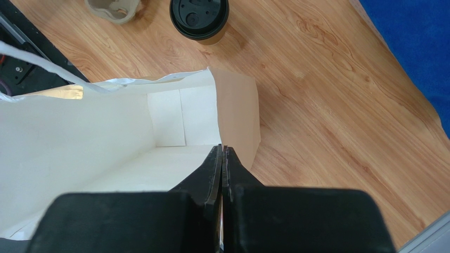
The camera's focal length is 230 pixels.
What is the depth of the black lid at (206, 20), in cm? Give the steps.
Actual span ~ 8.3 cm
Opposite edges: (171, 20), (226, 20)
Apparent span = 226 - 171 = 55 px
Depth = focal length * actual span / apparent span = 230 * 8.3 / 55 = 34.7 cm
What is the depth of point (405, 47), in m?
0.29
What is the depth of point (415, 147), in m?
0.40
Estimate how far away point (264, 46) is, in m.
0.41
